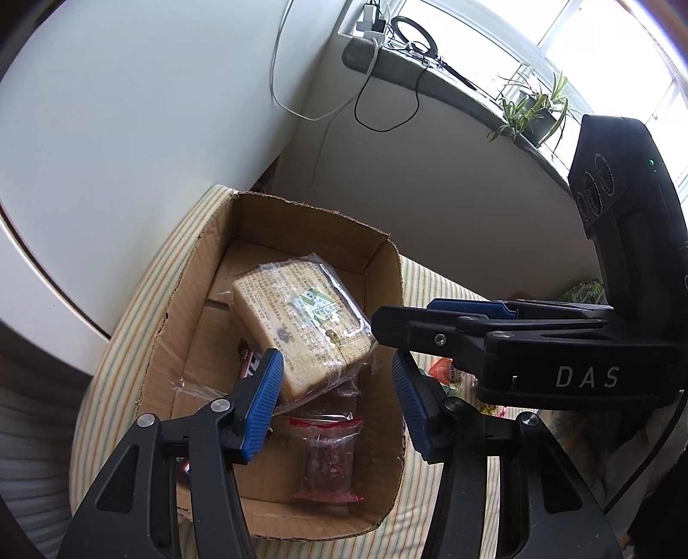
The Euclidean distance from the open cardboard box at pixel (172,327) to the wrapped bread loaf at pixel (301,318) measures 9.6 cm.
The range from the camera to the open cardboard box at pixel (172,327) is 15.5 cm.
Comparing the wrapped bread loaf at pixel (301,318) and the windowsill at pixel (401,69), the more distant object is the windowsill.
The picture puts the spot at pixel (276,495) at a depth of 15.5 cm.
